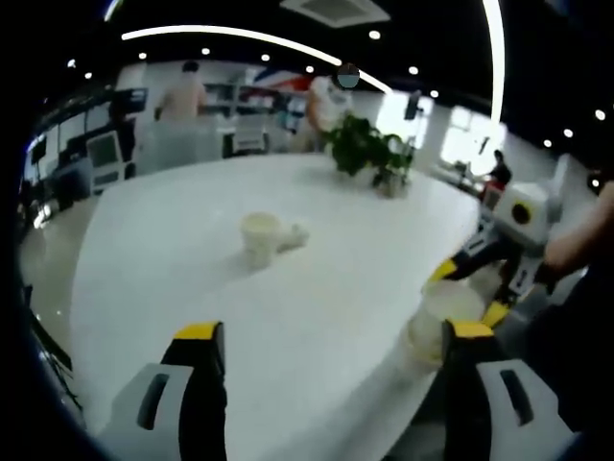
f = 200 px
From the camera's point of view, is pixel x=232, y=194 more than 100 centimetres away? Nope
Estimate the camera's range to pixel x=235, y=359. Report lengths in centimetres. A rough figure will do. I'd estimate 21 centimetres.
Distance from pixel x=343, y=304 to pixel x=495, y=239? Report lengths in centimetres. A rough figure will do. Around 25 centimetres.
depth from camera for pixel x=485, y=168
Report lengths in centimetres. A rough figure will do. About 344 centimetres.
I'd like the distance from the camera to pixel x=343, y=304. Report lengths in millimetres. Somewhere near 328 millimetres.
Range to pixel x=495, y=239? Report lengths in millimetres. About 186 millimetres from the camera.
